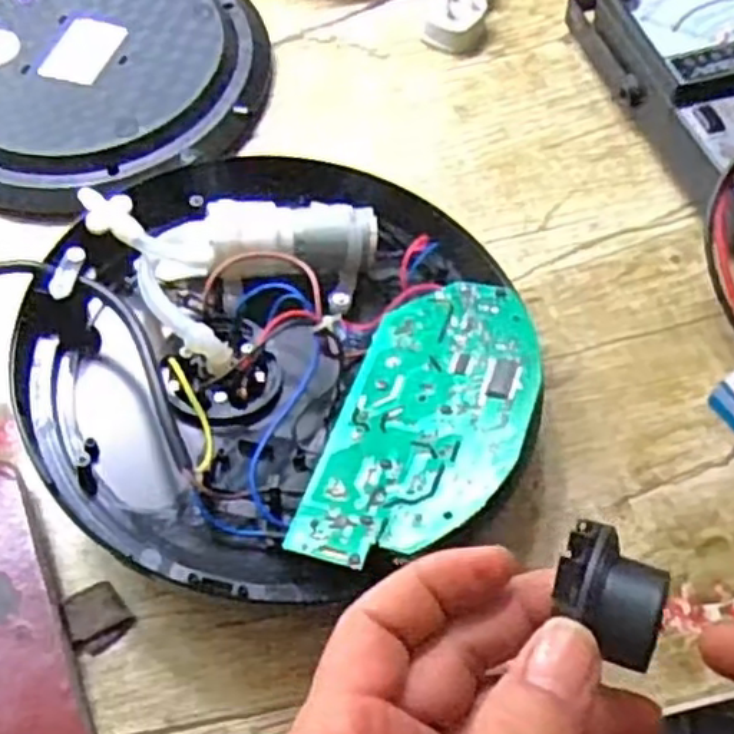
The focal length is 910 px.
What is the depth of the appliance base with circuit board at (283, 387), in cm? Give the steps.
Edges: (9, 377), (544, 377)
True span ≈ 23.4 cm
Span in the image = 544 − 9 = 535 px
Distance from the camera = focal length × true span / span in the image = 910 × 23.4 / 535 = 39.8 cm
